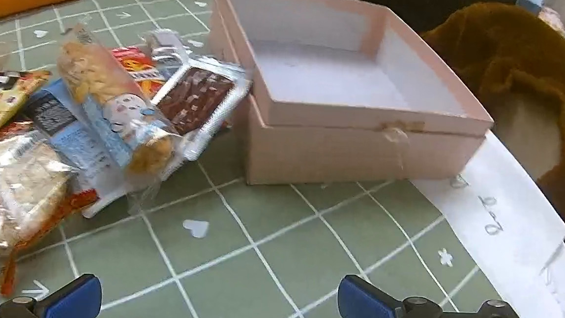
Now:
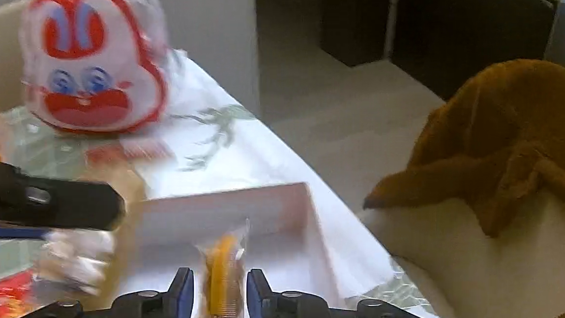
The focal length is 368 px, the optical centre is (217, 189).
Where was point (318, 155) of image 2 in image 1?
hidden
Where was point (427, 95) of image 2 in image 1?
hidden
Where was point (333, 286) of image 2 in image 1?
[428, 57]
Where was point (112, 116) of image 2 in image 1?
out of view
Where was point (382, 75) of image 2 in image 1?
hidden
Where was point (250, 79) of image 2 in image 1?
hidden
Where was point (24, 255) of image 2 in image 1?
[119, 40]
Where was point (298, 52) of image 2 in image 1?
hidden
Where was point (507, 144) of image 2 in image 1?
[487, 57]
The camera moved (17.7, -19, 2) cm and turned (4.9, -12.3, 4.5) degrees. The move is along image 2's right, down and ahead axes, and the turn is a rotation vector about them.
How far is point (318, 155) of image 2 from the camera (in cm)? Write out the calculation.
Match in image 1: hidden, so can't triangulate
Estimated depth ≈ 160.9 cm
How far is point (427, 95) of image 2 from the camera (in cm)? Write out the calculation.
Match in image 1: hidden, so can't triangulate
Estimated depth ≈ 186.3 cm
